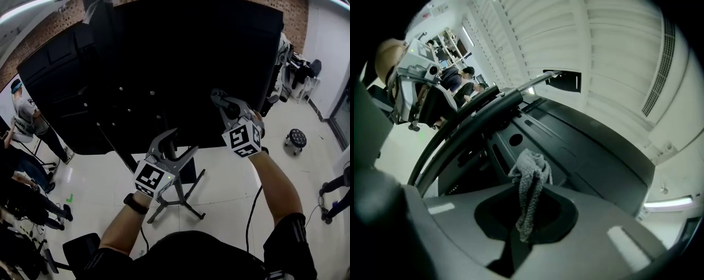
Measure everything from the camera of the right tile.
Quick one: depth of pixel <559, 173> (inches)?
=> 4.4 inches
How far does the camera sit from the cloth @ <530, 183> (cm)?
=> 8.2 centimeters
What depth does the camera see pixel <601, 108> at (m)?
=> 1.142 meters
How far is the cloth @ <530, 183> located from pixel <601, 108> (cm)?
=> 177.6 centimeters
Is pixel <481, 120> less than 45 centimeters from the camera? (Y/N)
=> Y
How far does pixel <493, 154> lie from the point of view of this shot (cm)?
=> 16.0 centimeters
